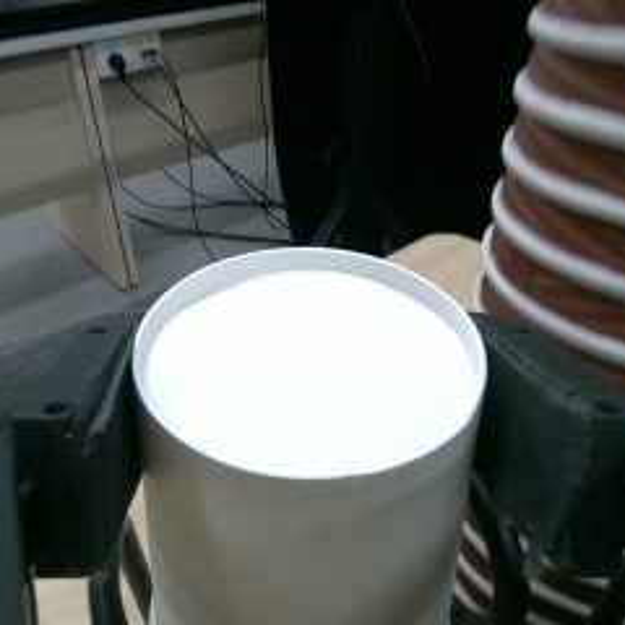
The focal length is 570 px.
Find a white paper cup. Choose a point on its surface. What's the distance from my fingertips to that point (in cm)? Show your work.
Where the fingertips would meet: at (305, 350), depth ≈ 11.4 cm
White paper cup: at (308, 360), depth ≈ 9.1 cm
Ahead = object depth − fingertip depth = 9.1 − 11.4 = -2.3 cm
Right of the fingertips ≈ -0.1 cm
Down from the fingertips ≈ 0.0 cm
Distance = √(ahead² + right² + down²) = √((-2.3)² + (-0.1)² + 0.0²) = 2.3 cm
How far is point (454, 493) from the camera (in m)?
0.084
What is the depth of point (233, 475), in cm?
7.4
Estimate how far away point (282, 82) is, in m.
1.250
